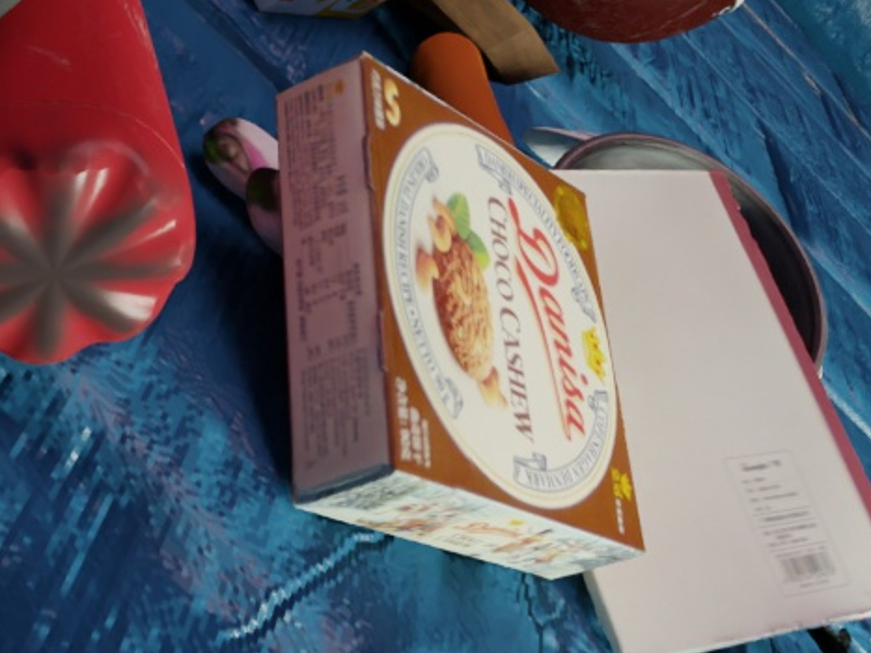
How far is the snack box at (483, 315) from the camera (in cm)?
58.0
